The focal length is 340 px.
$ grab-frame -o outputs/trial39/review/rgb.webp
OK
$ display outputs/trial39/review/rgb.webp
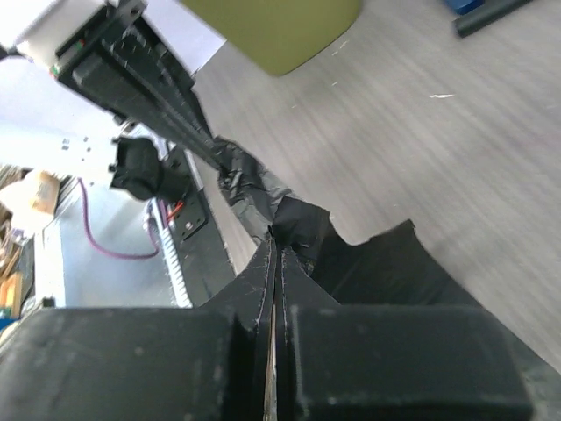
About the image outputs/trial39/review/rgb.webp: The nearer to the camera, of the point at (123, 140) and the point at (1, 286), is the point at (123, 140).
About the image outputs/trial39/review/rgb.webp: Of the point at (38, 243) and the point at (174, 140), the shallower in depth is the point at (174, 140).
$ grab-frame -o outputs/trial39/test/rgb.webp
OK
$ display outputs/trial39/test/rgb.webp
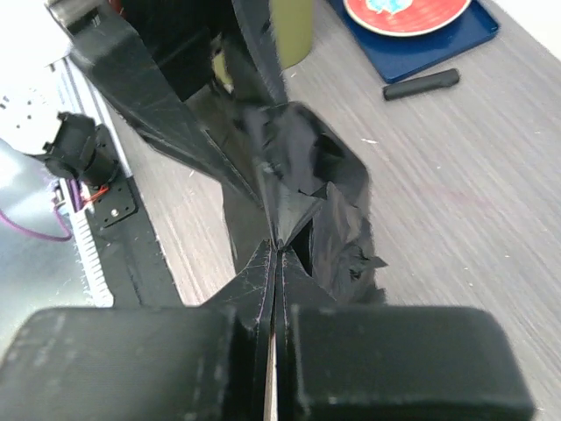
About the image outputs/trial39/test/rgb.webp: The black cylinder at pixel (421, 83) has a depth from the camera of 55.2 cm.
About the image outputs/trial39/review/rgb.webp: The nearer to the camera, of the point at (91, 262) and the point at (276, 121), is the point at (276, 121).
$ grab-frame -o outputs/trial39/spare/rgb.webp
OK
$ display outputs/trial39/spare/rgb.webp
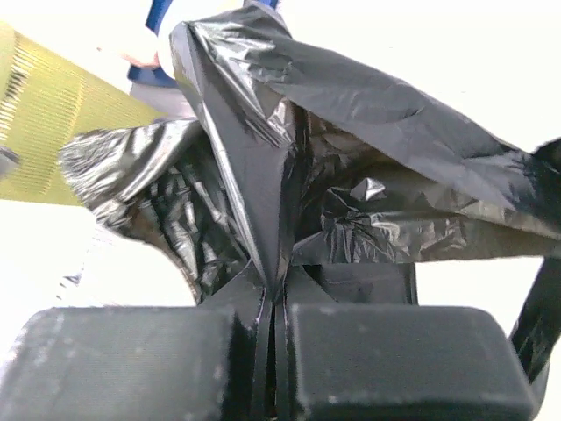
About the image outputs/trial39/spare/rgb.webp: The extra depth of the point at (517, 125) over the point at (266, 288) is 27.2 cm.
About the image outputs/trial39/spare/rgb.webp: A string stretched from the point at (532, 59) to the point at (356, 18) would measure 23.5 cm.
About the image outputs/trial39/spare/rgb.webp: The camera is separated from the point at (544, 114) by 35.2 cm.
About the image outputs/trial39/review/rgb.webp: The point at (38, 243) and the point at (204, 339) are 112.0 cm apart.
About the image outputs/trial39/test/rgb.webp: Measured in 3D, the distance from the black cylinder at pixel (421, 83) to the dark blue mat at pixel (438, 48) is 8.4 cm.
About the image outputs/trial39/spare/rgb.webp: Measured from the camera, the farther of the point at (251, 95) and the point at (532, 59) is the point at (532, 59).
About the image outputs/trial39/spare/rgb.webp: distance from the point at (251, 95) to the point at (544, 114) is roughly 37.6 cm
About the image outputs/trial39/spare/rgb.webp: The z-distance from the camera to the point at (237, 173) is 10.3 cm.
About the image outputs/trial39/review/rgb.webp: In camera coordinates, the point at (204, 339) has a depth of 3.3 cm.
